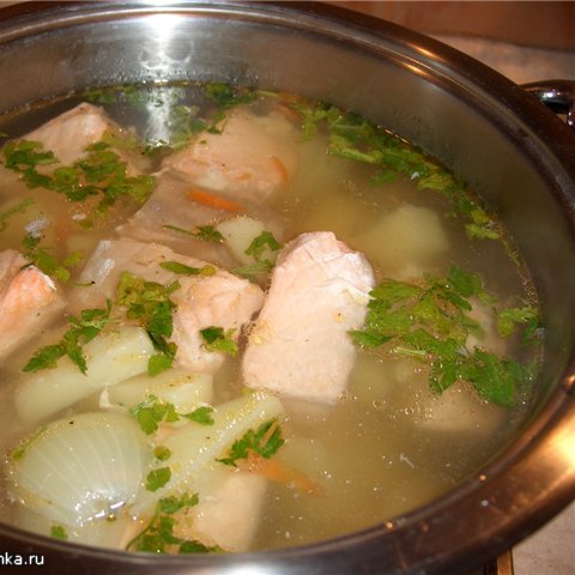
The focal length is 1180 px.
Question: I need the width of the onion piece located at <80, 472>. Answer in centimeters. Spell it out.
Answer: four centimetres

Question: I'd like the distance from the camera to the carrot slice located at <279, 473>. Answer in centimeters. Spell it out.
Answer: thirty-seven centimetres

